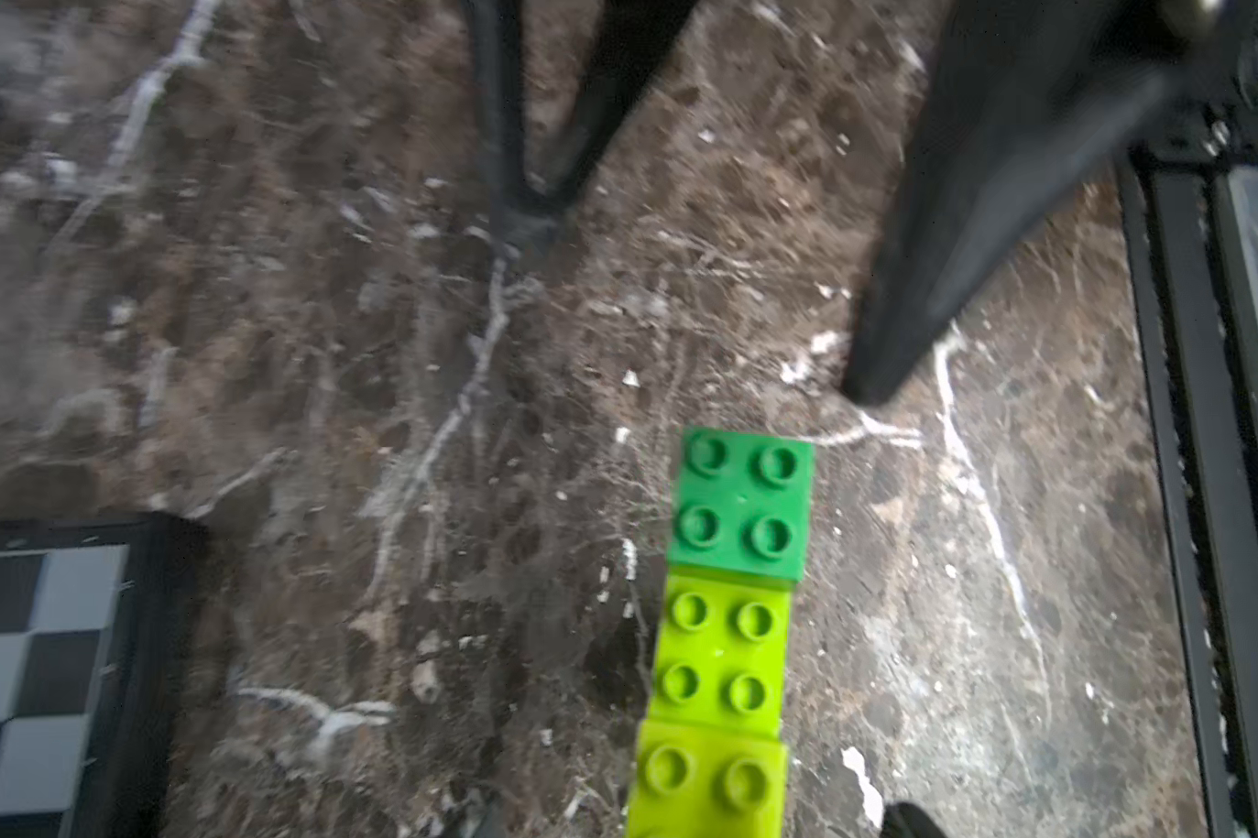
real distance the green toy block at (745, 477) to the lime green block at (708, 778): 6.1 cm
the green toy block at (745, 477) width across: 3.0 cm
